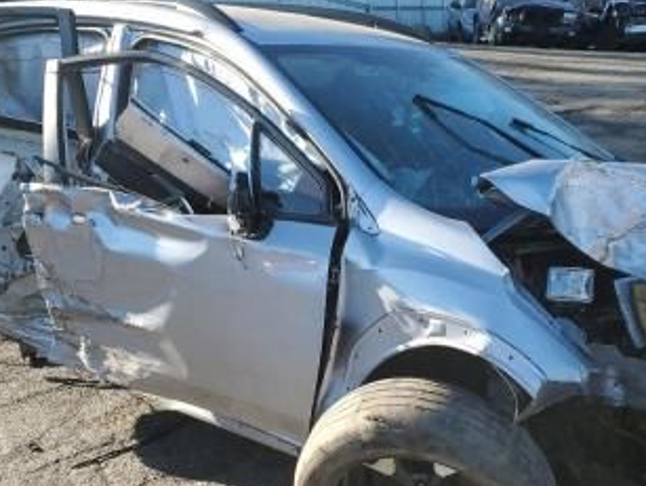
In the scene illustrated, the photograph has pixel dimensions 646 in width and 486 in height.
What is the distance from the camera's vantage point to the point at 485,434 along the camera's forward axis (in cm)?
326

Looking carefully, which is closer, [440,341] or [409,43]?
[440,341]

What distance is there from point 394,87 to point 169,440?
1.78 m

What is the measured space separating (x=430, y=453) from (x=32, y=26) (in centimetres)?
307

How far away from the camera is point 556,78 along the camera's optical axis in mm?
17601

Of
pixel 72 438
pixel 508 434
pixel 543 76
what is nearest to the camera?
pixel 508 434

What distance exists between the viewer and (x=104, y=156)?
4.40 metres

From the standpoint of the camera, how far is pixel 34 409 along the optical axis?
5.17 metres

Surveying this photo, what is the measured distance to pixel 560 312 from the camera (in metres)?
3.48

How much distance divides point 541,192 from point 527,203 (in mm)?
84

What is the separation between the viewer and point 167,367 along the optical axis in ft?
13.6

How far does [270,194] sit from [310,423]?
0.80m

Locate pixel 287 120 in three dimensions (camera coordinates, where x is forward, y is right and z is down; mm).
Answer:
(3827, -121, -415)

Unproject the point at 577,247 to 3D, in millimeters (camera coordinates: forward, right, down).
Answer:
(3450, 800, 13)

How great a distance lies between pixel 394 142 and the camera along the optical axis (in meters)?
4.02

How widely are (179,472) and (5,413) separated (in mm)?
1140

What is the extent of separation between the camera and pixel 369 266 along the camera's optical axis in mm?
3523

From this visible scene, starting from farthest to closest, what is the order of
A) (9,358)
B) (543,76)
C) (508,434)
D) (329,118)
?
(543,76)
(9,358)
(329,118)
(508,434)

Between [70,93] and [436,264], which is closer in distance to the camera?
[436,264]

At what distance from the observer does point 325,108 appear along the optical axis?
3.93 metres

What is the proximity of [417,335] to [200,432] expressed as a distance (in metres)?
1.72

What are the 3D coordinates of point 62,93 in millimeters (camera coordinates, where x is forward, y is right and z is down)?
(4525, -1043, -594)

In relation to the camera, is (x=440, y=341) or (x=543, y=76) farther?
(x=543, y=76)
